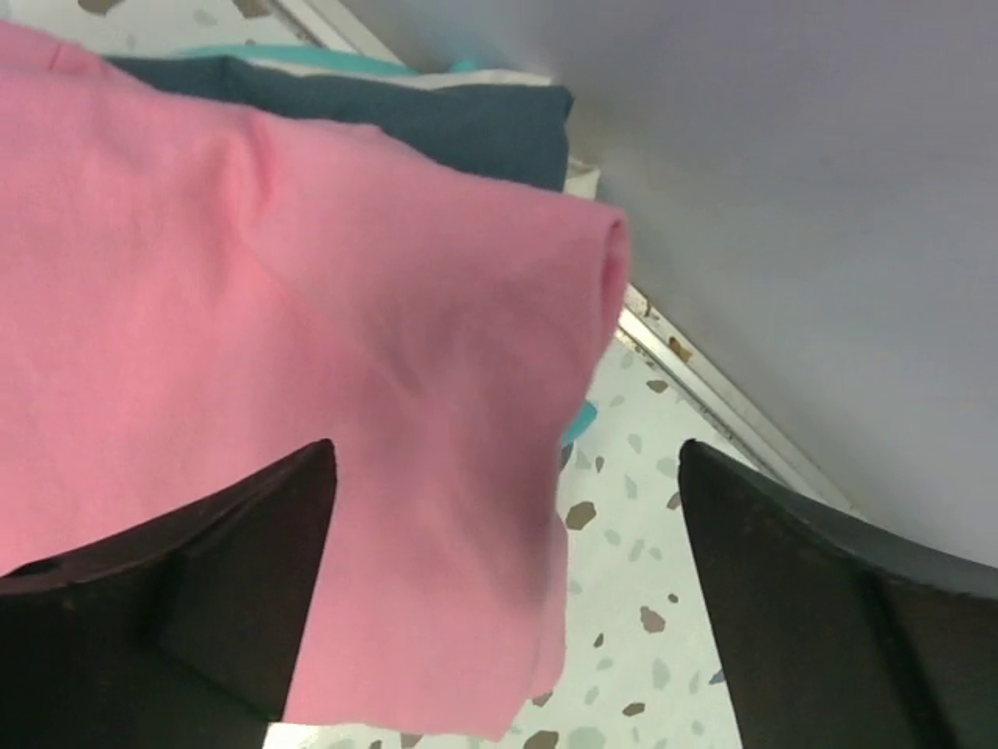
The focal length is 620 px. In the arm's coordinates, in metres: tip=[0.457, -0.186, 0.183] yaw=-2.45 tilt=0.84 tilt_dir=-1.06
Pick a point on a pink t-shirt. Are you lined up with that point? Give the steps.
Pink t-shirt: at (283, 392)
Where the gripper would land, going straight down: (480, 434)
Error right in the picture ≈ -0.061 m
Error up in the picture ≈ 0.013 m
Picture right, in the arm's axes = (cos(yaw), sin(yaw)) = (cos(-2.45), sin(-2.45)) = (-0.770, -0.638)
Picture up, in the arm's axes = (-sin(yaw), cos(yaw)) = (0.638, -0.770)
Move = error right · picture right + error up · picture up = -0.061 · (-0.770, -0.638) + 0.013 · (0.638, -0.770) = (0.055, 0.029) m
New position = tip + move = (0.457, -0.186) + (0.055, 0.029) = (0.512, -0.157) m
Length of the move = √(0.055² + 0.029²) = 0.062 m
Lined up (within 0.02 m)? 0.062 ≥ 0.02, so no
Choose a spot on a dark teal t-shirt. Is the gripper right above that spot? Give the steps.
Dark teal t-shirt: at (454, 127)
Where the gripper would land, going straight down: (480, 434)
Error right in the picture ≈ -0.005 m
Error up in the picture ≈ 0.102 m
Picture right, in the arm's axes = (cos(yaw), sin(yaw)) = (cos(-2.45), sin(-2.45)) = (-0.770, -0.638)
Picture up, in the arm's axes = (-sin(yaw), cos(yaw)) = (0.638, -0.770)
Move = error right · picture right + error up · picture up = -0.005 · (-0.770, -0.638) + 0.102 · (0.638, -0.770) = (0.069, -0.075) m
New position = tip + move = (0.457, -0.186) + (0.069, -0.075) = (0.526, -0.261) m
Length of the move = √(0.069² + (-0.075)²) = 0.102 m
Lined up (within 0.02 m)? 0.102 ≥ 0.02, so no
